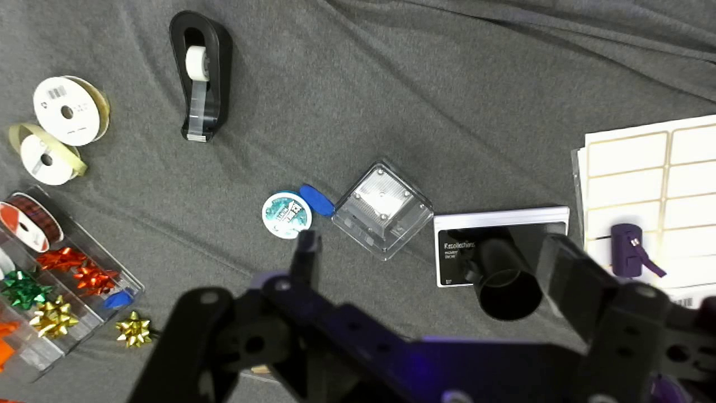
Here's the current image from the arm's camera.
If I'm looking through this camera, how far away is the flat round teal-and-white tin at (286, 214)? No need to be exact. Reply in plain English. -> That's 25 in.
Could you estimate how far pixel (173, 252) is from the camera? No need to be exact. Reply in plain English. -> I'd estimate 28 in.
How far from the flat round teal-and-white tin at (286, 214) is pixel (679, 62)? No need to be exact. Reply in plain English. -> Roughly 22 in.
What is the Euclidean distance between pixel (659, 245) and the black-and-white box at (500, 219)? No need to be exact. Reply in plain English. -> Looks like 10 in.
